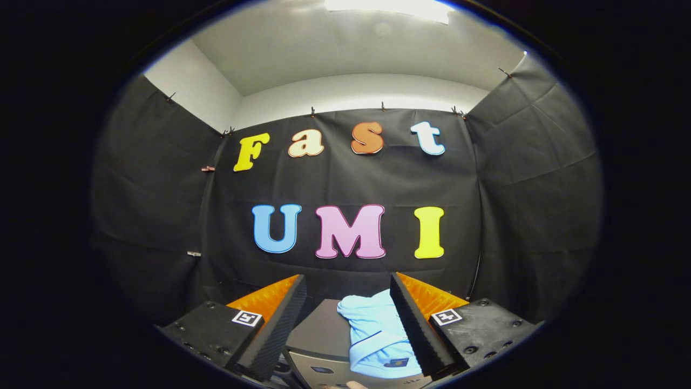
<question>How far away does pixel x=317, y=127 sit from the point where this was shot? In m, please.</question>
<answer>Roughly 1.096 meters.</answer>
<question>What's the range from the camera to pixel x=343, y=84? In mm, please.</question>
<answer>Looks like 1469 millimeters.</answer>
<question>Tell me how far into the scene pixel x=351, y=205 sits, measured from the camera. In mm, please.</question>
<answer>Pixel x=351, y=205 sits about 915 millimeters away.</answer>
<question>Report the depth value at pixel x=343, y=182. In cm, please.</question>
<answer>The camera is 95.5 centimeters from pixel x=343, y=182.</answer>
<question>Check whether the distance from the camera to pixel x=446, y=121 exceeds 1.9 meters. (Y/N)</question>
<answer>N</answer>
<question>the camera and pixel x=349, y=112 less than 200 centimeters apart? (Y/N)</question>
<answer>Y</answer>
